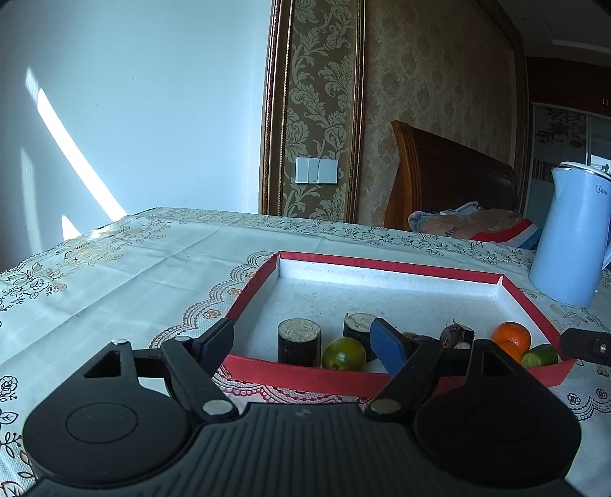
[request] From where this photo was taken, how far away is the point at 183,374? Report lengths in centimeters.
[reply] Roughly 7.1 centimeters from the viewpoint.
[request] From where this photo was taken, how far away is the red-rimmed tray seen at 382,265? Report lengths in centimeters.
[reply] Roughly 34.8 centimeters from the viewpoint.
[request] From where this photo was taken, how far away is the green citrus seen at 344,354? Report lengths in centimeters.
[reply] Roughly 19.4 centimeters from the viewpoint.
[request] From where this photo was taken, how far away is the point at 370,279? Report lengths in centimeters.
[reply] Roughly 35.1 centimeters from the viewpoint.
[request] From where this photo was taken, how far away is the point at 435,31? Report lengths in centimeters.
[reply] Roughly 114.3 centimeters from the viewpoint.
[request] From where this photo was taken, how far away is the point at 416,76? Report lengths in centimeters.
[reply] Roughly 116.2 centimeters from the viewpoint.
